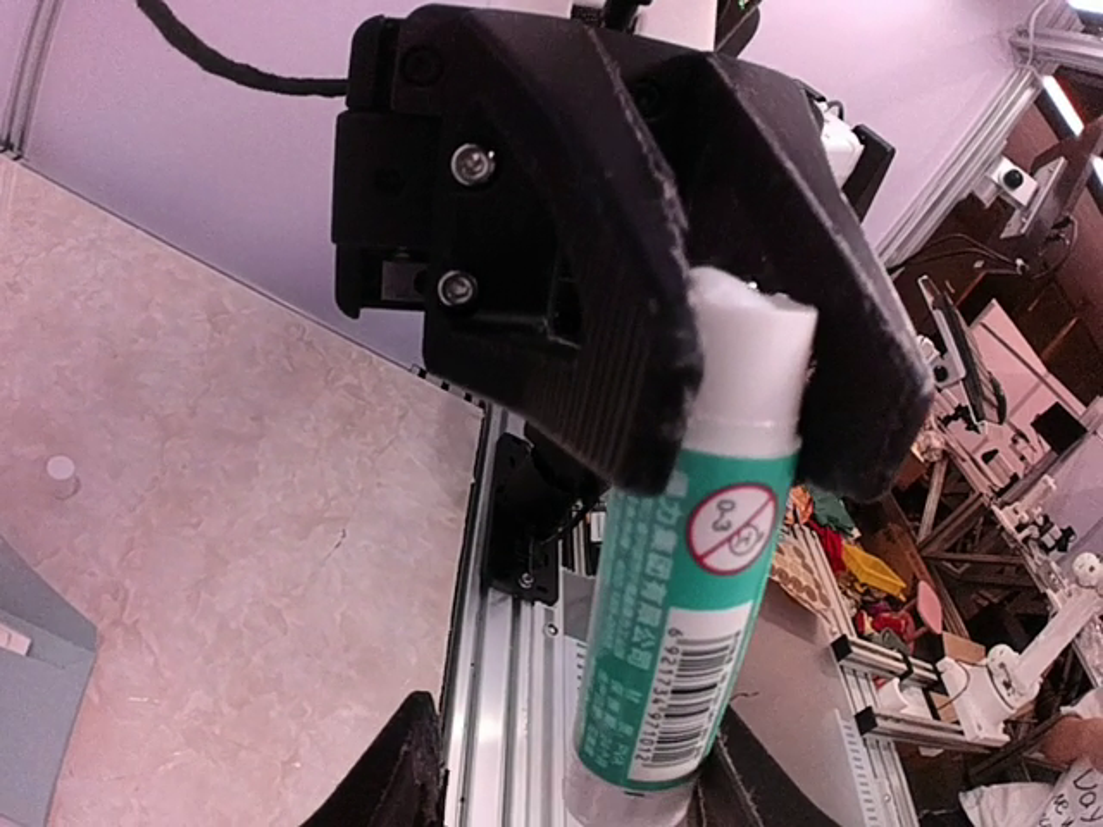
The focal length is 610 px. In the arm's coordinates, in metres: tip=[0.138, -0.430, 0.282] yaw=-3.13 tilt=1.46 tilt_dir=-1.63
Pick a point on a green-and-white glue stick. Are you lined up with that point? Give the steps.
Green-and-white glue stick: pixel (698, 569)
Going straight down, the gripper lands: below the picture
Offset right in the picture ≈ -0.016 m
Offset up in the picture ≈ -0.014 m (measured parallel to the ground, though from here the point appears above the landing spot)
Picture right, in the arm's axes = (cos(yaw), sin(yaw)) = (cos(-3.13), sin(-3.13)) = (-1.000, -0.012)
Picture up, in the arm's axes = (-sin(yaw), cos(yaw)) = (0.012, -1.000)
Move = offset right × picture right + offset up × picture up = -0.016 × (-1.000, -0.012) + (-0.014) × (0.012, -1.000) = (0.016, 0.014) m
Target = tip + move = (0.138, -0.430) + (0.016, 0.014) = (0.154, -0.416) m
Distance to move = √(0.016² + 0.014²) = 0.021 m
Lined up (within 0.02 m)? 0.021 ≥ 0.02, so no
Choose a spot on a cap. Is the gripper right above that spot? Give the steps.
Cap: pixel (64, 469)
Going straight down, the gripper lands: below the picture
Offset right in the picture ≈ -0.214 m
Offset up in the picture ≈ 0.182 m
Picture right, in the arm's axes = (cos(yaw), sin(yaw)) = (cos(-3.13), sin(-3.13)) = (-1.000, -0.012)
Picture up, in the arm's axes = (-sin(yaw), cos(yaw)) = (0.012, -1.000)
Move = offset right × picture right + offset up × picture up = -0.214 × (-1.000, -0.012) + 0.182 × (0.012, -1.000) = (0.216, -0.179) m
Target = tip + move = (0.138, -0.430) + (0.216, -0.179) = (0.354, -0.609) m
Distance to move = √(0.216² + (-0.179)²) = 0.281 m
Lined up (within 0.02 m)? 0.281 ≥ 0.02, so no
